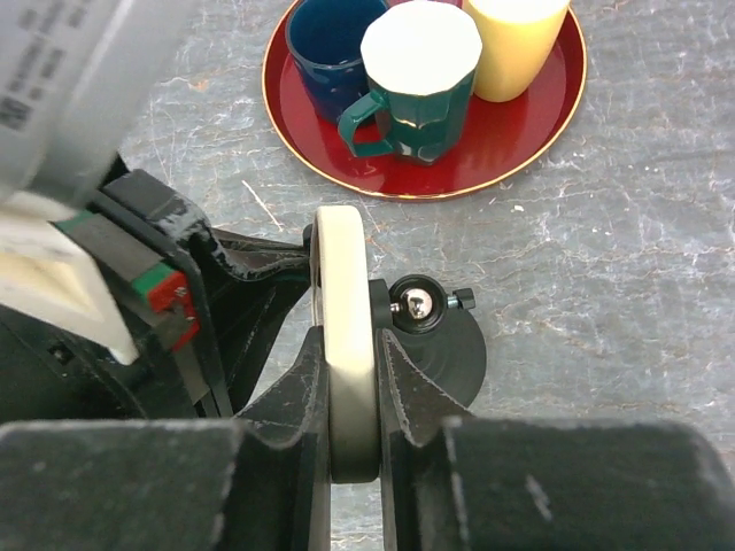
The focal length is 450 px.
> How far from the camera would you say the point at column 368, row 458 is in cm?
10.6
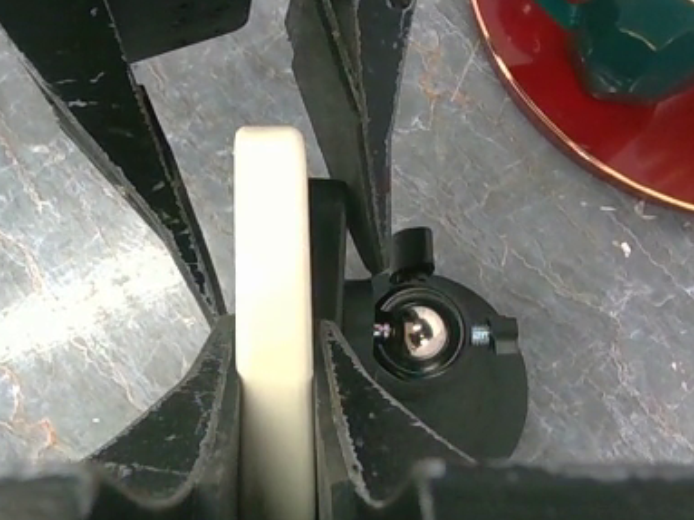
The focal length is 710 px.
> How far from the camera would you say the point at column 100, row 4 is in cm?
12.0
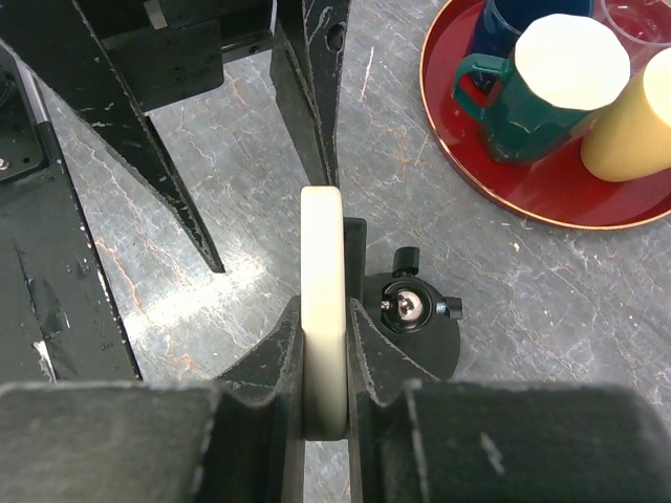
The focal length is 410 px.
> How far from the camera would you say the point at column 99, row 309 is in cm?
35.6
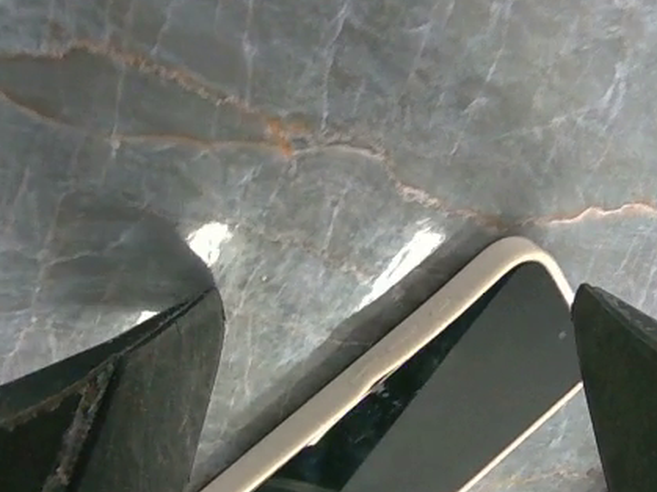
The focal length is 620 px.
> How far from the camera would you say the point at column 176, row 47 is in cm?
12.5
